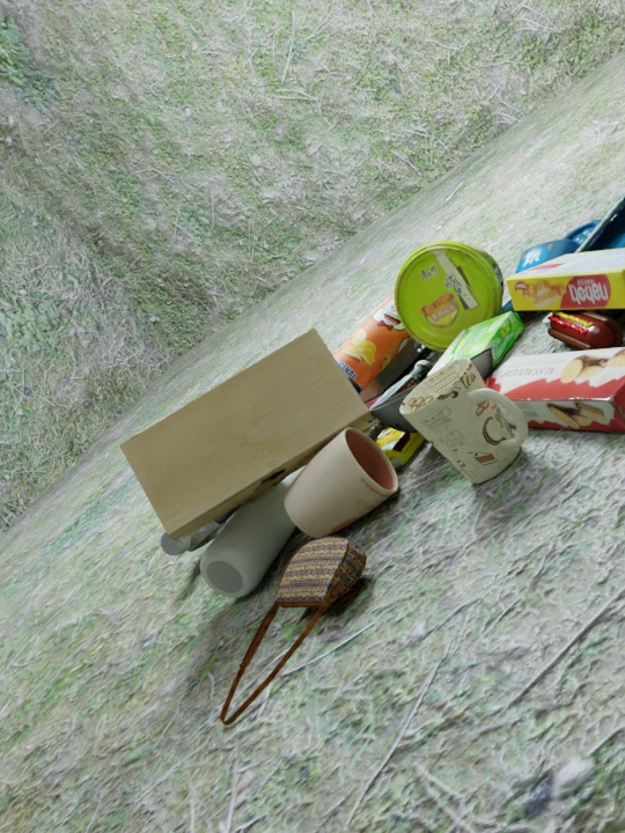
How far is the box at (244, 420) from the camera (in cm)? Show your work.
Opposite edges: (145, 495), (345, 374)
True size parallel to the image plane ≈ 25.8 cm
Size in pixels = √((345 - 145)² + (495 - 374)²) = 234 px
Focal length ≈ 1060 px
Depth = focal length × true size / size in pixels = 1060 × 25.8 / 234 = 116.9 cm
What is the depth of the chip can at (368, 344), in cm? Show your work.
Opposite edges: (392, 299), (363, 401)
True size parallel to the image plane ≈ 14.7 cm
Size in pixels = √((392 - 363)² + (401 - 299)²) = 106 px
Depth = focal length × true size / size in pixels = 1060 × 14.7 / 106 = 147.0 cm
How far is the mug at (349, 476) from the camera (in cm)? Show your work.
Opposite edges: (290, 518), (382, 450)
True size parallel to the image plane ≈ 12.3 cm
Size in pixels = √((382 - 290)² + (518 - 450)²) = 114 px
Depth = focal length × true size / size in pixels = 1060 × 12.3 / 114 = 114.4 cm
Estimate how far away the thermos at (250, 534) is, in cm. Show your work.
Opposite edges: (301, 469), (206, 583)
True size parallel to the image plane ≈ 17.3 cm
Size in pixels = √((301 - 206)² + (583 - 469)²) = 148 px
Depth = focal length × true size / size in pixels = 1060 × 17.3 / 148 = 123.9 cm
